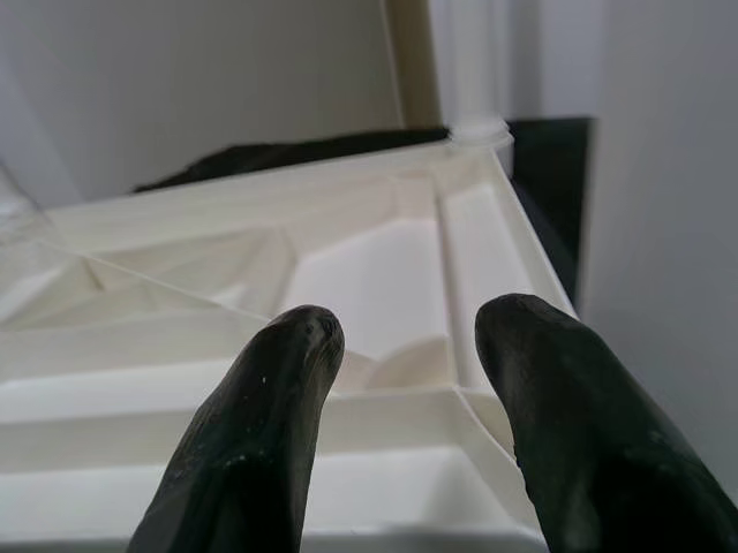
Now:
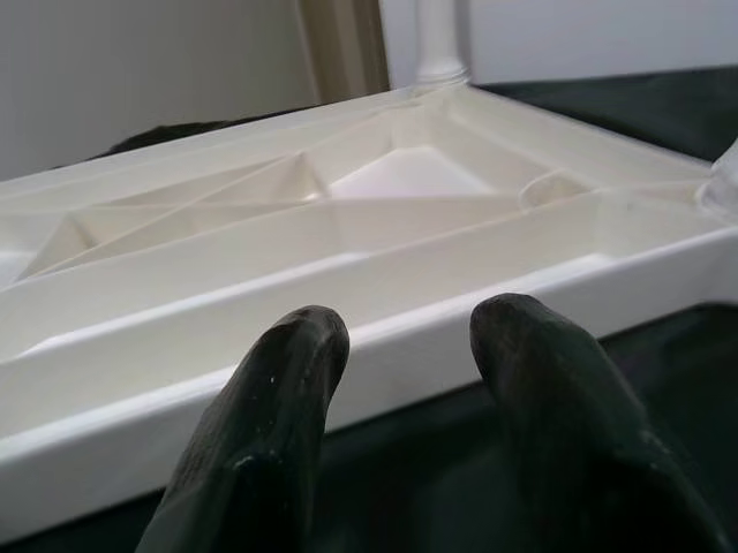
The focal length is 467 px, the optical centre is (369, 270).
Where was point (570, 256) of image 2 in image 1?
hidden
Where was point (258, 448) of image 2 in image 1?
on the gripper
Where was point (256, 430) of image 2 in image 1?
on the gripper
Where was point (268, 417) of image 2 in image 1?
on the gripper
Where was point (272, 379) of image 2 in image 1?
on the gripper
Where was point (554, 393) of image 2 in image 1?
on the gripper
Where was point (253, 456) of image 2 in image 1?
on the gripper
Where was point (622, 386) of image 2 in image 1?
on the gripper
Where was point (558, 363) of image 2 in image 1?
on the gripper
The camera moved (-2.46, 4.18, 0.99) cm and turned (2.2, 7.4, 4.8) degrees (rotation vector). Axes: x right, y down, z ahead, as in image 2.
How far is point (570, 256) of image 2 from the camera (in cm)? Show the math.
Same point in image 1: hidden, so can't triangulate
Estimated depth ~ 19.4 cm
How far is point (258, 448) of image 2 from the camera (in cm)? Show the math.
Same point in image 1: it moves with the camera, so can't triangulate
Estimated depth ~ 5.8 cm
